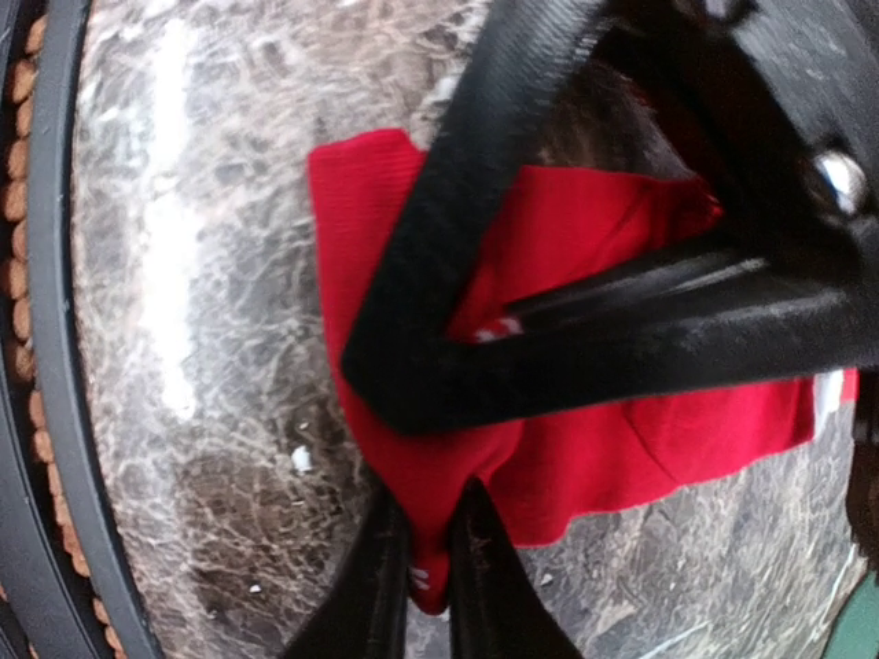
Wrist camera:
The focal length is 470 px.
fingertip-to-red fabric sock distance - 0.056 m
